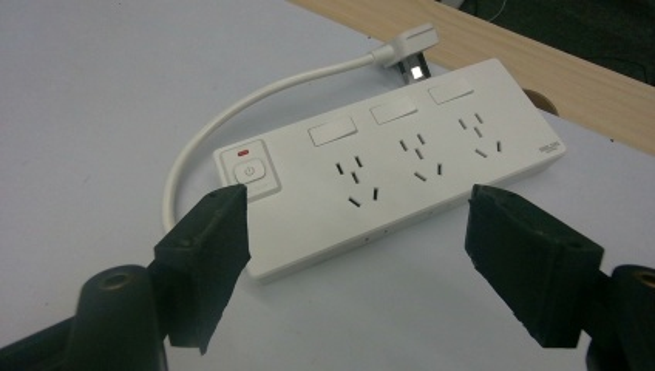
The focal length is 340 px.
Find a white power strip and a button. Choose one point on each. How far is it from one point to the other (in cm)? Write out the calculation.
White power strip: at (376, 164), depth ≈ 20.9 cm
Button: at (249, 170), depth ≈ 20.4 cm
Offset in the image plane ≈ 7.8 cm
Depth offset = 20.9 − 20.4 = 0.5 cm
Total distance = √(offset in the image plane² + depth offset²) = √(7.8² + 0.5²) = 7.8 cm
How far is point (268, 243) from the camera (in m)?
0.189
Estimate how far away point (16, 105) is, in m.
0.249
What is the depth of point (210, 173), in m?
0.231
